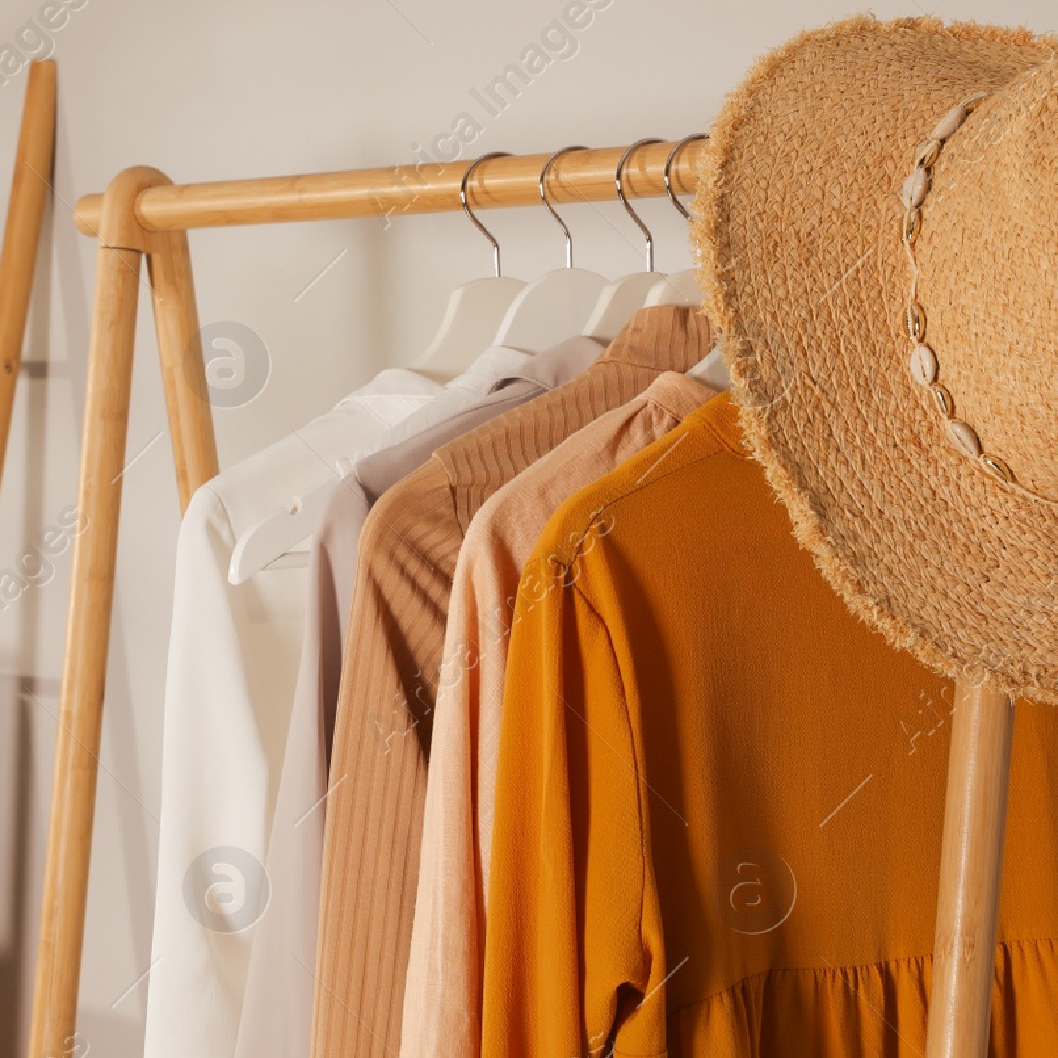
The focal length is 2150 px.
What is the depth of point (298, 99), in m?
1.695
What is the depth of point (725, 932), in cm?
112.8
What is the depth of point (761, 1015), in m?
1.152
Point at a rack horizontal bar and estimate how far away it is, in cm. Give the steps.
Location: (408, 190)
Endpoints: (75, 215), (698, 166)
Apparent span = √((698 − 75)² + (215 − 166)²) = 625 px
True span ≈ 38.8 cm
Distance = focal length × true span ÷ apparent span = 2150 × 38.8 ÷ 625 = 133.5 cm
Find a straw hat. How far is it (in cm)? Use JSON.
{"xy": [1024, 347], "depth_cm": 97.7}
